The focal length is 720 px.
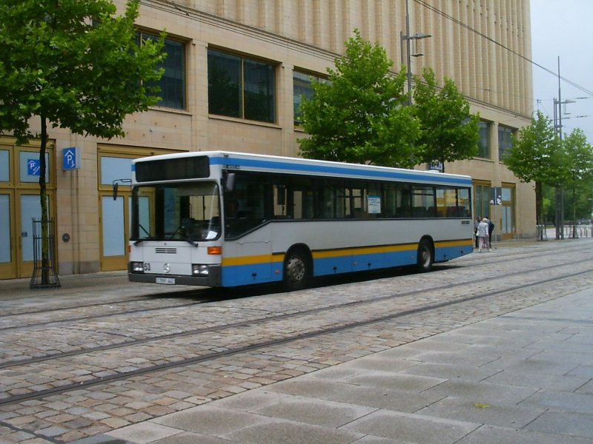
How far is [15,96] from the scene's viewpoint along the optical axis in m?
15.8

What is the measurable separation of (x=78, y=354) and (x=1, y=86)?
9.21m

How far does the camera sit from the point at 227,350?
27.6 feet

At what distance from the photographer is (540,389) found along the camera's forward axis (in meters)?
6.18

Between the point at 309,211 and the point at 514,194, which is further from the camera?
the point at 514,194

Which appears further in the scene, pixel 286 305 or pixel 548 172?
pixel 548 172

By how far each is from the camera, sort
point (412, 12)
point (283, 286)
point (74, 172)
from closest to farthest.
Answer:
1. point (283, 286)
2. point (74, 172)
3. point (412, 12)

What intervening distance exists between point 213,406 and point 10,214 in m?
16.9

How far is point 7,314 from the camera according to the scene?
12.1 m

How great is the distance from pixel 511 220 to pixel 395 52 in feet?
63.5

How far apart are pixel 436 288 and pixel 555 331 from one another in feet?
20.3

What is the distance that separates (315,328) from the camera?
10.0m

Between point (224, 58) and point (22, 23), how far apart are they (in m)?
12.4

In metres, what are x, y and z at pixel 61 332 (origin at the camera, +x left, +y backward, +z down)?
(3.19, -9.82, 1.50)

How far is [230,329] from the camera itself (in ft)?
33.1

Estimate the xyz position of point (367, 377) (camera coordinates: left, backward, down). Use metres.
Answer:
(-0.67, -6.82, 1.46)

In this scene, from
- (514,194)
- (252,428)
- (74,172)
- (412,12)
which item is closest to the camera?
(252,428)

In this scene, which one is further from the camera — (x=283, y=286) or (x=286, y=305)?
(x=283, y=286)

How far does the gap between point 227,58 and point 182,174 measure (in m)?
15.1

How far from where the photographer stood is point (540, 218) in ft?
160

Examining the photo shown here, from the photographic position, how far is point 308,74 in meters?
32.3

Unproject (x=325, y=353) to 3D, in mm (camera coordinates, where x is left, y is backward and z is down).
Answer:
(-330, -8156, 1481)

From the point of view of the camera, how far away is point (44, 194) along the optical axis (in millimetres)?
17438
